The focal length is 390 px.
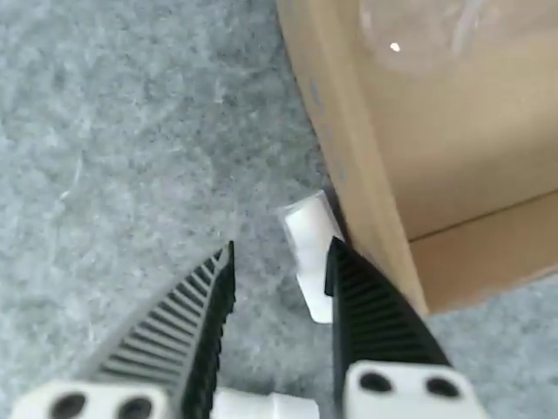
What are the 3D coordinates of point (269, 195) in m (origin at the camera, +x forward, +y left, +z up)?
(0.145, 0.003, 0.006)

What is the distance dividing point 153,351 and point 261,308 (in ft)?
0.218

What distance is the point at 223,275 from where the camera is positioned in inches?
4.55

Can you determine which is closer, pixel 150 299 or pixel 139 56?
pixel 150 299

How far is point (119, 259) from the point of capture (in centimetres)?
14.5

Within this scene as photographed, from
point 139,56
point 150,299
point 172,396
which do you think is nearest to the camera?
point 172,396

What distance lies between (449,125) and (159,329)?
0.130 metres

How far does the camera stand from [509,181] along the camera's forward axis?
0.156m

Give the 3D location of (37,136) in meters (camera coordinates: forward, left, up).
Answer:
(0.139, 0.085, 0.027)

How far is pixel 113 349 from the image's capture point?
86mm

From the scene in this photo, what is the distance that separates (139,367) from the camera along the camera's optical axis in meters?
0.082

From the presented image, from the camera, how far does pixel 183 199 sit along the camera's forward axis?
0.471 feet

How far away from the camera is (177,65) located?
13.8cm

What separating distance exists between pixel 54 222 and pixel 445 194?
0.487ft

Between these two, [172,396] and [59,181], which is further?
[59,181]

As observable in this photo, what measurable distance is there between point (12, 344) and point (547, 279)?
0.205 m

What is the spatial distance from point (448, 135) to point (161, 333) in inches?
5.02

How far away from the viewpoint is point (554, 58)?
15.7cm

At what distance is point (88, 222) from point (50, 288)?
0.029m

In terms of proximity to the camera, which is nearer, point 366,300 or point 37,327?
point 366,300

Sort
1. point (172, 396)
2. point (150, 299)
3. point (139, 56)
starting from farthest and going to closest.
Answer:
point (139, 56)
point (150, 299)
point (172, 396)

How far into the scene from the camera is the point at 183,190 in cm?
14.3

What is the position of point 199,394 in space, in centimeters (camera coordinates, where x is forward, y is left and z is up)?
(8.5, 1.7, -3.9)
